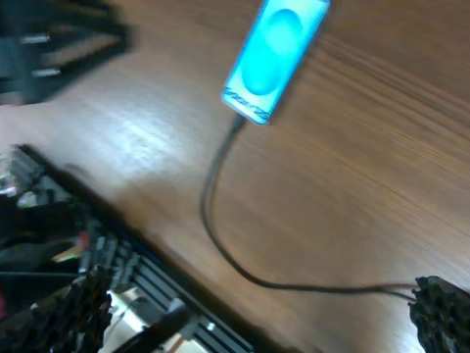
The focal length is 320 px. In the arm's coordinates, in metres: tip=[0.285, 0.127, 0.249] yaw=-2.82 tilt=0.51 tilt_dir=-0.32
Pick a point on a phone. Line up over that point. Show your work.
Phone: pixel (290, 19)
Spot straight below the gripper: (366, 179)
Offset right in the picture ≈ -0.084 m
Offset up in the picture ≈ 0.167 m
Picture right, in the arm's axes = (cos(yaw), sin(yaw)) = (cos(-2.82), sin(-2.82)) = (-0.949, -0.316)
Picture up, in the arm's axes = (-sin(yaw), cos(yaw)) = (0.316, -0.949)
Move = offset right * picture right + offset up * picture up = -0.084 * (-0.949, -0.316) + 0.167 * (0.316, -0.949) = (0.132, -0.132) m
Goal = tip + move = (0.285, 0.127) + (0.132, -0.132) = (0.417, -0.005) m
Distance to move = sqrt(0.132^2 + (-0.132)^2) = 0.187 m
Lined up already (within 0.02 m)? 0.187 >= 0.02, so no
